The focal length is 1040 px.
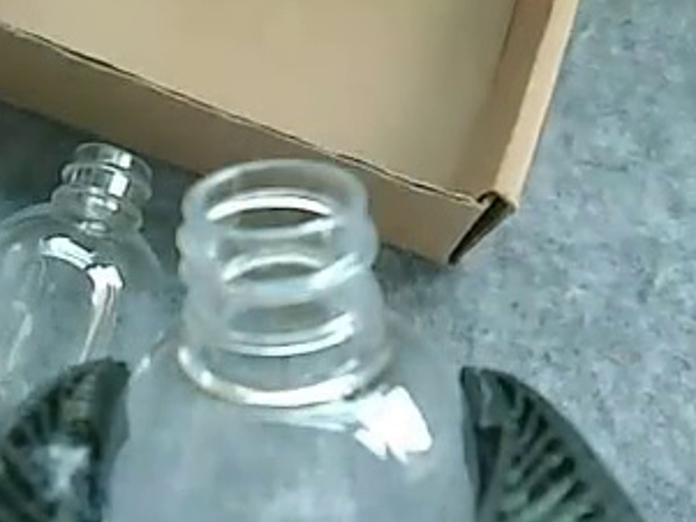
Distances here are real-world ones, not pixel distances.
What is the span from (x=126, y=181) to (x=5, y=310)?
4.2cm

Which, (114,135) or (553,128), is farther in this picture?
(553,128)

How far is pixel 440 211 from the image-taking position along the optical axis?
22.0 centimetres

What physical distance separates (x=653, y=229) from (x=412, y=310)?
67mm

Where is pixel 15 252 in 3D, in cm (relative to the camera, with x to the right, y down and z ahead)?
(-7.5, -0.2, 23.5)

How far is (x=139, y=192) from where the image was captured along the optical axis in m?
0.22

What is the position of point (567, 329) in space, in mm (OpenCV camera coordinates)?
(52, 16, 251)

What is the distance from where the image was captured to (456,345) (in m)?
0.24

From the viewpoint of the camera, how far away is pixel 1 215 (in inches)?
9.35

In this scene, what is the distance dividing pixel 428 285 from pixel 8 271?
9.7 centimetres

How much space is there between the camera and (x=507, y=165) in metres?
0.21

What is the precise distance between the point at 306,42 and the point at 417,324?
0.08 m

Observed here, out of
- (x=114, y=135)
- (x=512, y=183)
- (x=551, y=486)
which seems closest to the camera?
(x=551, y=486)

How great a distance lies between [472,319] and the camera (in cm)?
24.8

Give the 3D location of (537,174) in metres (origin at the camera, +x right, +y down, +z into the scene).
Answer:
(0.048, -0.022, 0.264)

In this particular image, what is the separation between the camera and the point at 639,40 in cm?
28.4

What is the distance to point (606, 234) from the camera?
26.1cm

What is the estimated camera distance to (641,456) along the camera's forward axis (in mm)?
243

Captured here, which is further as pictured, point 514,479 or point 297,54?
point 297,54

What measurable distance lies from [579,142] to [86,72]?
0.13 metres

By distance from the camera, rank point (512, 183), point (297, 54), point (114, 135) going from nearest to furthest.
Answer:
point (512, 183)
point (114, 135)
point (297, 54)

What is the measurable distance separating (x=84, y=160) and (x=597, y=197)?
128mm

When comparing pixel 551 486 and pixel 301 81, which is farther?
pixel 301 81
